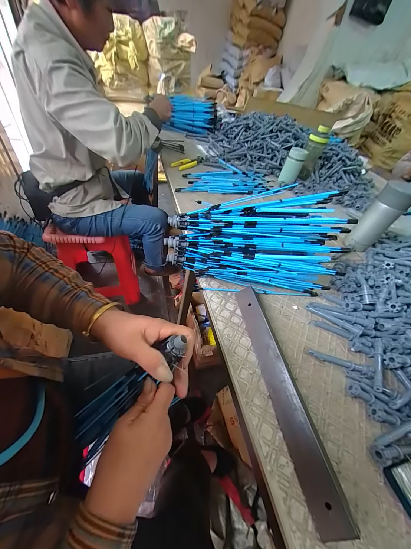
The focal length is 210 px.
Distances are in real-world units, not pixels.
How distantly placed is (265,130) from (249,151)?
0.147 meters

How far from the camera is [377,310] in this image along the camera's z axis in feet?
1.345

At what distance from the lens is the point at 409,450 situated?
27.0 cm

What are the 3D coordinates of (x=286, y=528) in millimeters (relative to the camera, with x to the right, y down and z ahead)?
(81, 259, 199)

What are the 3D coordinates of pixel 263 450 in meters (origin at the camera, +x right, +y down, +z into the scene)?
(0.069, 0.214, 0.243)

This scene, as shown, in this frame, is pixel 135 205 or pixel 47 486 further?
pixel 135 205

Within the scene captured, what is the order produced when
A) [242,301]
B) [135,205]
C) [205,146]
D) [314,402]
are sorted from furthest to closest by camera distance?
1. [205,146]
2. [135,205]
3. [242,301]
4. [314,402]

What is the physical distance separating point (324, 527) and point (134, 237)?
149.9 centimetres

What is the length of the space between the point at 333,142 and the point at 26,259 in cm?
114.6

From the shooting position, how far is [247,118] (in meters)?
1.069

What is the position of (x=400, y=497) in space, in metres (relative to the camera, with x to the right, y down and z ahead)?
(0.224, 0.260, 0.240)

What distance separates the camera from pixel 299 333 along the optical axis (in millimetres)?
379

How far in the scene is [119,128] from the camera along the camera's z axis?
0.586 m

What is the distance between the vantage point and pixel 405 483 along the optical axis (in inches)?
9.82

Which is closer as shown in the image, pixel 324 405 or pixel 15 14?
pixel 324 405

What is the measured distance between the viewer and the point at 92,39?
601 mm

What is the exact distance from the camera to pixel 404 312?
1.328 feet

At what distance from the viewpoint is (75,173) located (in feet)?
2.301

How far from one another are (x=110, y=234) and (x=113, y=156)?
1.145ft

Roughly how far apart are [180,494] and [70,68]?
1055mm

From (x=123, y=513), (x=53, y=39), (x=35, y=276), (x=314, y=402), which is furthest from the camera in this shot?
(x=53, y=39)

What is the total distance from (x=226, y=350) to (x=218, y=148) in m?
0.934
